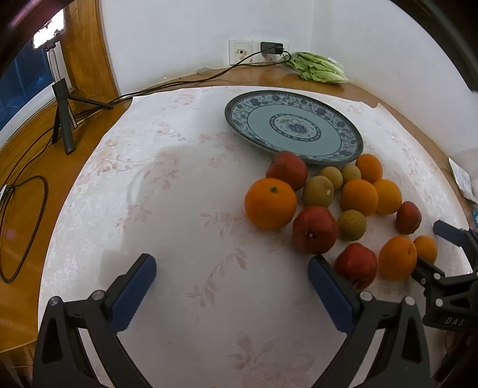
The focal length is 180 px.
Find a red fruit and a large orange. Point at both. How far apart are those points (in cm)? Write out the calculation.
Red fruit: at (314, 228), depth ≈ 9.8 cm
Large orange: at (269, 201), depth ≈ 11.0 cm
Offset across the image ≈ 2.9 cm
Depth offset = 11.0 - 9.8 = 1.2 cm
Distance = sqrt(offset across the image^2 + depth offset^2) = sqrt(2.9^2 + 1.2^2) = 3.1 cm
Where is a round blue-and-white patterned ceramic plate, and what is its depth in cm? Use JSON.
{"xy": [277, 120], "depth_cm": 21.3}
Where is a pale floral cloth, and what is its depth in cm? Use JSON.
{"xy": [231, 311], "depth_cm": 9.6}
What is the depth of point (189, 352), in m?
0.079
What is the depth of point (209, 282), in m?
0.107
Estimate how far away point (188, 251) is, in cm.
11.9
